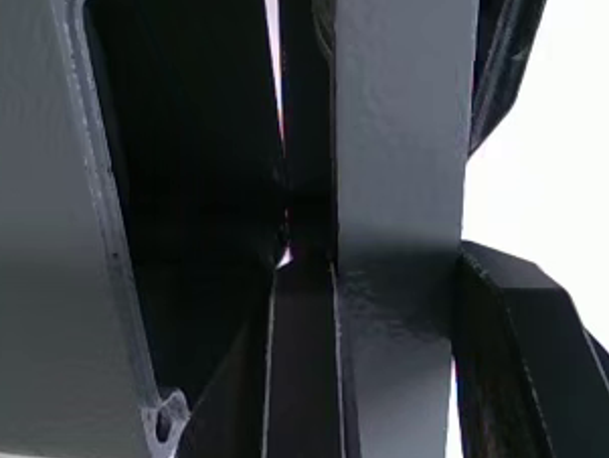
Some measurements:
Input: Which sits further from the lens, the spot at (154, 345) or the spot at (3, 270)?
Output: The spot at (154, 345).
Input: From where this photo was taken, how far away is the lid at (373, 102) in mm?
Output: 84 mm.
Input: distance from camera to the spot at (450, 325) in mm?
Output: 96 mm.
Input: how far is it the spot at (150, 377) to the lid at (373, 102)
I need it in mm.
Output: 44 mm.
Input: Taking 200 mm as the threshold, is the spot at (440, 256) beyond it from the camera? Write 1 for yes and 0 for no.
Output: 0
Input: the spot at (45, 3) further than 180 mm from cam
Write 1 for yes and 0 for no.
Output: 0
